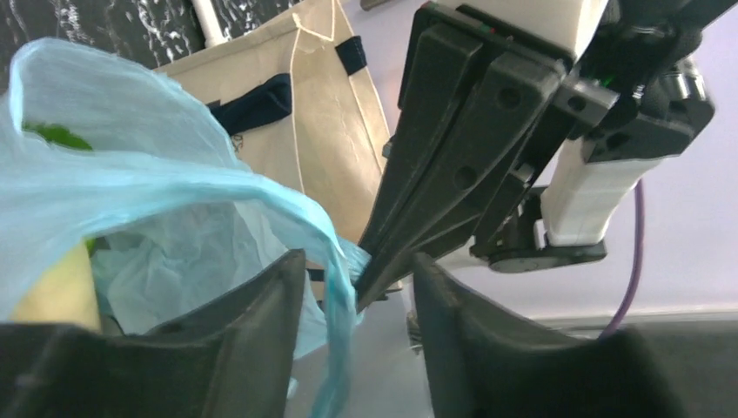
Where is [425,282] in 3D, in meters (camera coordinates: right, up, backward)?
(0.019, -0.021, -0.113)

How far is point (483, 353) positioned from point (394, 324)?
2.863ft

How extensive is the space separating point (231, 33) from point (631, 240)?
0.836m

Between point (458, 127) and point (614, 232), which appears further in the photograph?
point (614, 232)

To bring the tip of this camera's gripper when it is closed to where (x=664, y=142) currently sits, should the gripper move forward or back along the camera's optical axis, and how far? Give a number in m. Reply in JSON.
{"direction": "forward", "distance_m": 0.065}

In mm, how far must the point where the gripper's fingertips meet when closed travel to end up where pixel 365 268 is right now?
12

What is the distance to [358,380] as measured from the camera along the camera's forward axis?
73.8 cm

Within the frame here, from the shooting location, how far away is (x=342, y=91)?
473 millimetres

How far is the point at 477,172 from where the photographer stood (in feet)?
0.461

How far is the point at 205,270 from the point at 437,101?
262 mm

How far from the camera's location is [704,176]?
0.659 meters

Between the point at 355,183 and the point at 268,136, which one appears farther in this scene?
the point at 355,183

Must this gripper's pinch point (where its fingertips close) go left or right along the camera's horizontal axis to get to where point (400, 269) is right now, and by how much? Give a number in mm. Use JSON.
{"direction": "right", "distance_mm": 20}

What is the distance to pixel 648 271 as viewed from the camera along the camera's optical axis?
732mm

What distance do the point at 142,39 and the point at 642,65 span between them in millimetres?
547

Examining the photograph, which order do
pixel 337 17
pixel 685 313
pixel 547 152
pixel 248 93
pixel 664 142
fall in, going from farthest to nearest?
pixel 685 313 > pixel 337 17 > pixel 248 93 > pixel 664 142 > pixel 547 152

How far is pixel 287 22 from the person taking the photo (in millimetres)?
342

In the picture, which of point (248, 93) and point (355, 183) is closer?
point (248, 93)

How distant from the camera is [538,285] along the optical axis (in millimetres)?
833

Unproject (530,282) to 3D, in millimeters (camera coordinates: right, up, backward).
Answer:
(377, -156, -839)

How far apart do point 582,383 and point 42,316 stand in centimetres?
34.5

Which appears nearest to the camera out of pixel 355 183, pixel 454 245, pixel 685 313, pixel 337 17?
pixel 454 245

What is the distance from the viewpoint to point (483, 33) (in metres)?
0.130

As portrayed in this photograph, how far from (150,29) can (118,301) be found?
381 mm

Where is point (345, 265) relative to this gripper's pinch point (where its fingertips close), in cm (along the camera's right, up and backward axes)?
(-0.5, -0.4, -0.5)

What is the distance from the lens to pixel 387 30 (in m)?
0.858

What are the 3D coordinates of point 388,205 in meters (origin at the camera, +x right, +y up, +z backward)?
(0.011, 0.003, -0.155)
